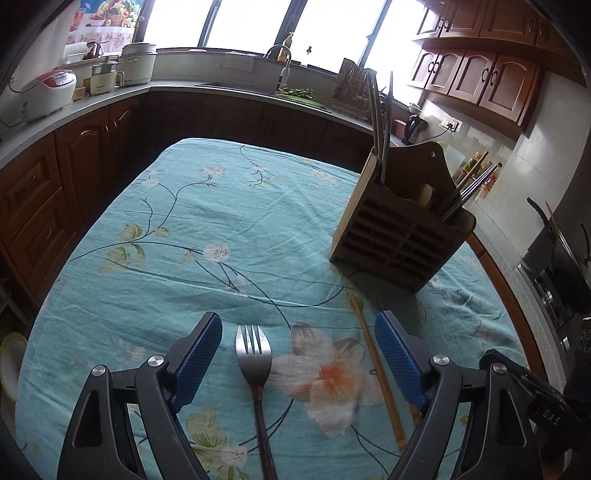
From where this photo was taken, how far away is point [246, 337] (mm)? Digits only.
190
i need the depth for point [259, 151]
Give it in mm. Digits only.
483
Identify whichever of point [460, 224] and point [343, 104] lies farther from the camera.
point [343, 104]
